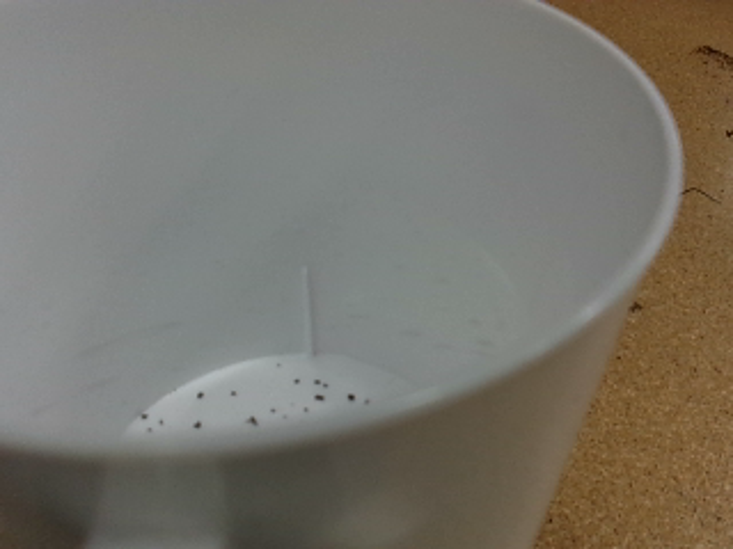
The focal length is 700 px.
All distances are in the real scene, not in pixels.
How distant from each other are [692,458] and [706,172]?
225 millimetres

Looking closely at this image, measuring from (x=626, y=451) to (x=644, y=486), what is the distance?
0.015 m

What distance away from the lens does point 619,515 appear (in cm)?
25.5

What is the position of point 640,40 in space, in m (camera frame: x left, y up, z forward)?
(-0.219, 0.195, 0.590)

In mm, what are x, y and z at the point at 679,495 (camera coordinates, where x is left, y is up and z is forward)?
(-112, -83, 263)

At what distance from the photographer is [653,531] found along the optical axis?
0.251 m

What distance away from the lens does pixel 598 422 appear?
287mm

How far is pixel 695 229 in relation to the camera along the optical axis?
1.281 ft

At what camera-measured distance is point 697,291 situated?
35.1 cm

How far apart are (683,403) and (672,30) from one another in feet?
1.398

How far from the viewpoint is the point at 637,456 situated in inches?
10.85

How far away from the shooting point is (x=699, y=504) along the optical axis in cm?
26.1

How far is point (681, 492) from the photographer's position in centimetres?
26.4

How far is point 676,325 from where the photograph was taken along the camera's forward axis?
332mm

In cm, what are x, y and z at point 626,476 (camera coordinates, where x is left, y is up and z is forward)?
(-9.4, -7.7, 26.8)
